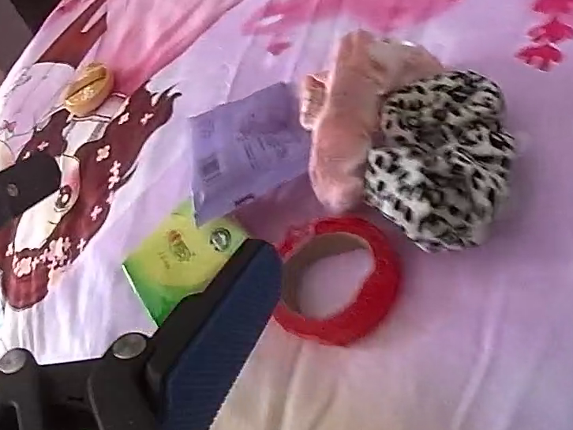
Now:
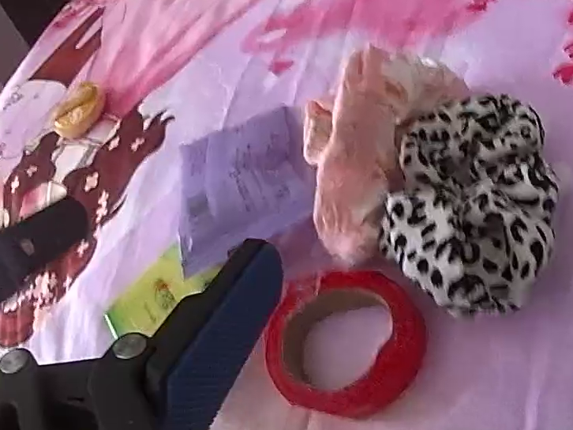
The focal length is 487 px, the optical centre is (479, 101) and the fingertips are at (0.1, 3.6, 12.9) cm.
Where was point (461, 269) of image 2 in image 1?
[429, 209]
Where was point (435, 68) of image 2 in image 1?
[414, 49]
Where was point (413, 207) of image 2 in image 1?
[392, 159]
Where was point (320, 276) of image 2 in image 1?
[314, 222]
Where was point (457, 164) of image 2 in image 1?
[430, 129]
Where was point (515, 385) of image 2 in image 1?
[475, 313]
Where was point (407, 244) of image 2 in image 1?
[386, 189]
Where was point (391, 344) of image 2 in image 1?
[372, 278]
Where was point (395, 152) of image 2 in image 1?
[378, 118]
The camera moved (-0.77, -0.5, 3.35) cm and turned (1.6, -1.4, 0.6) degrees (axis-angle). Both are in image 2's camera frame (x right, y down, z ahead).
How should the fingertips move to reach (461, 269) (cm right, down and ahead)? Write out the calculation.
Match in image 1: (429, 209)
Lens distortion: too large to triangulate
Depth ≈ 12.2 cm
Right of the camera ≈ -0.5 cm
Down from the camera ≈ 4.4 cm
Offset = (right, down, depth) − fingertips = (-0.5, 4.4, 12.2) − (0.1, 3.6, 12.9) = (-0.6, 0.8, -0.7) cm
Is that point where the fingertips would close? yes
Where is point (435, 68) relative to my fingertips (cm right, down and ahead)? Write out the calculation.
Match in image 1: (414, 49)
Lens distortion: small
Without the rotation = (414, 49) rotated by (-1.6, 1.4, -0.6) degrees = (426, 63)
Disparity in x = 426 − 435 = -9 px, too small to triangulate
Depth ≈ 19.8 cm
Right of the camera = (x − centre x) × depth ÷ focal length = (435 − 479) × 19.8 ÷ 487 = -1.8 cm
Down from the camera = (y − centre y) × depth ÷ focal length = (68 − 101) × 19.8 ÷ 487 = -1.3 cm
Offset = (right, down, depth) − fingertips = (-1.8, -1.3, 19.8) − (0.1, 3.6, 12.9) = (-1.9, -4.9, 6.9) cm
Is that point where the fingertips would close? no
